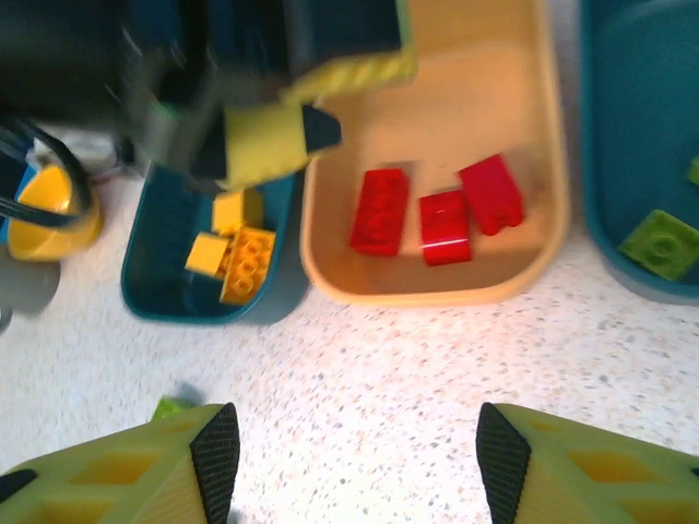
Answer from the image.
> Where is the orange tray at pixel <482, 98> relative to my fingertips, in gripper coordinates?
0.101 metres to the right, 0.042 metres up, 0.294 metres forward
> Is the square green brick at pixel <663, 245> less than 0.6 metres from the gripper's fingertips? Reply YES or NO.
YES
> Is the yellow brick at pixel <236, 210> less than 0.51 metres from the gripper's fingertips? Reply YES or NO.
YES
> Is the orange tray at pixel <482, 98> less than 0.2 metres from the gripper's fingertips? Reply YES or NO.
NO
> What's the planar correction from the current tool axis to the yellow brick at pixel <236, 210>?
0.102 metres to the left, 0.048 metres down
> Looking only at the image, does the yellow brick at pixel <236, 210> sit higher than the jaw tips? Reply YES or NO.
YES
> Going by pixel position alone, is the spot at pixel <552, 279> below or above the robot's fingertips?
above
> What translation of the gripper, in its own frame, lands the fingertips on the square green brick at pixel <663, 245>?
0.175 metres to the right, 0.023 metres down, 0.153 metres forward
